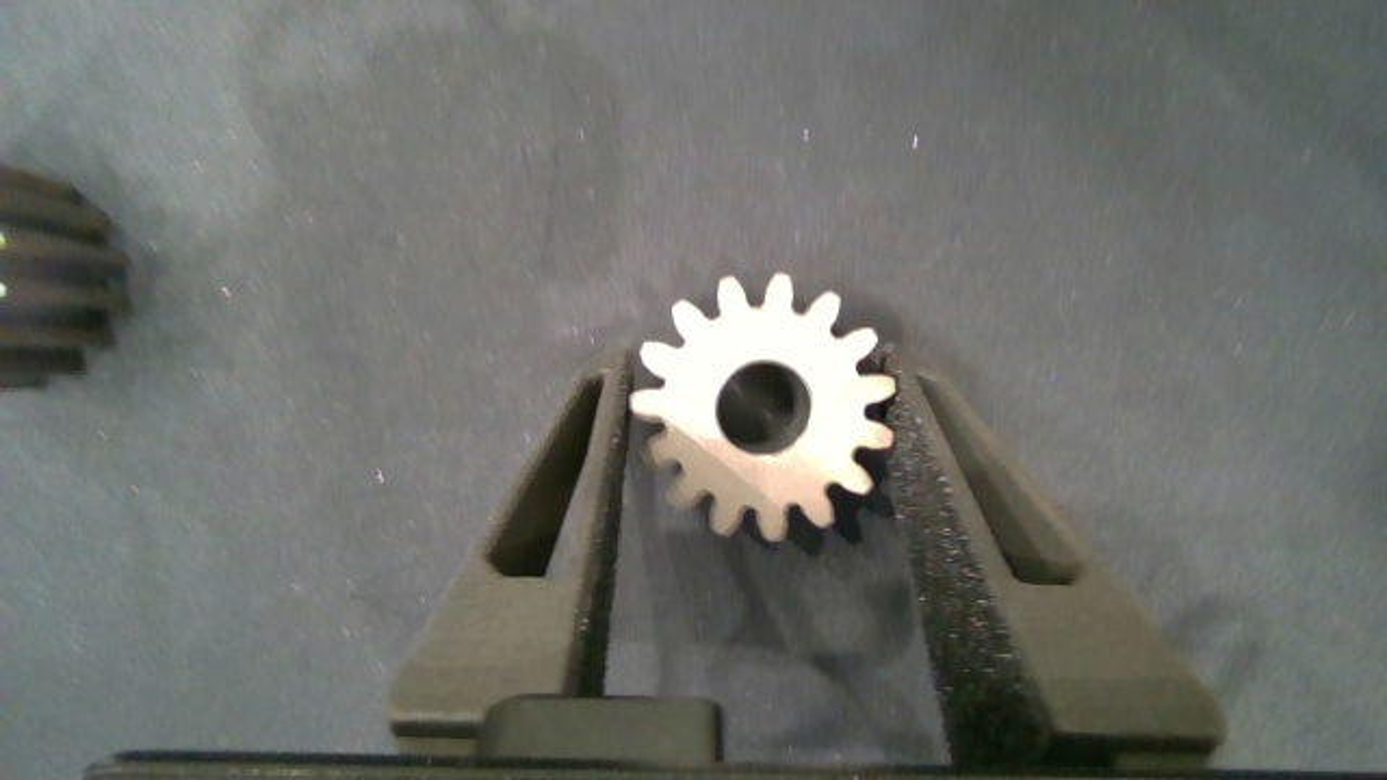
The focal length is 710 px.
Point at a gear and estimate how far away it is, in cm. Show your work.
Pixel: (792, 367)
Edge pixels: (719, 287), (813, 522)
Size in pixels = √((813 − 719)² + (522 − 287)²) = 253 px
Physical size ≈ 4.0 cm
Depth = focal length × physical size ÷ size in pixels = 710 × 4.0 ÷ 253 = 11.2 cm
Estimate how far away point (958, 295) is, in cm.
13.5
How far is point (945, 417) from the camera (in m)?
0.107
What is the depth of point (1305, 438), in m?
0.137
